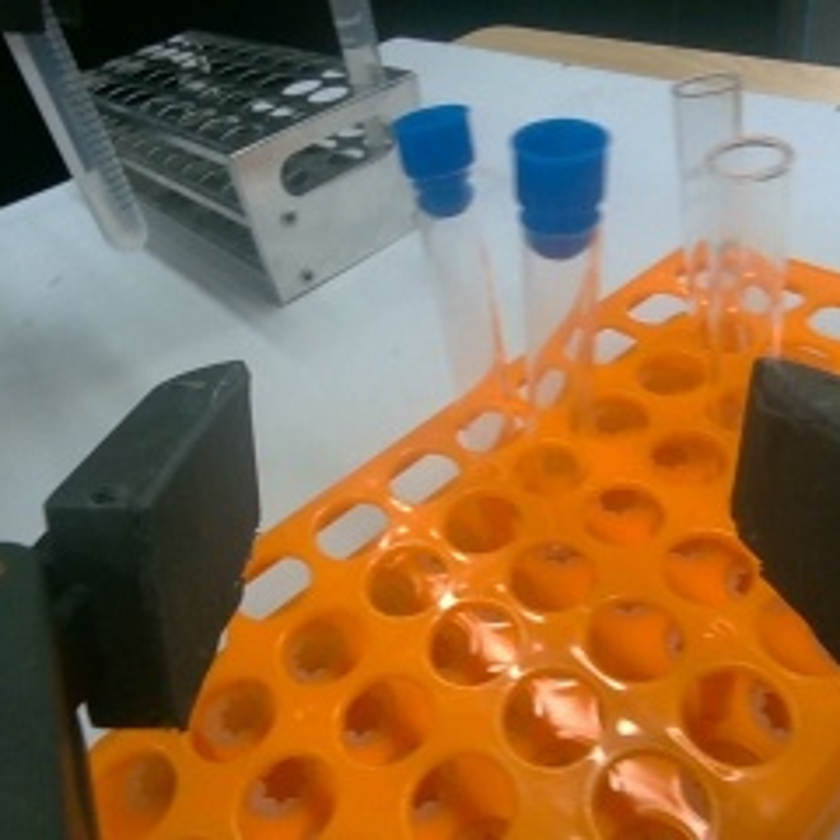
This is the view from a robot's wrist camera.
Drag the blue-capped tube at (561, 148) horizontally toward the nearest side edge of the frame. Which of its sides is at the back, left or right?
Left.

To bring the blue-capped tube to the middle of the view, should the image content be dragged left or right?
Left.

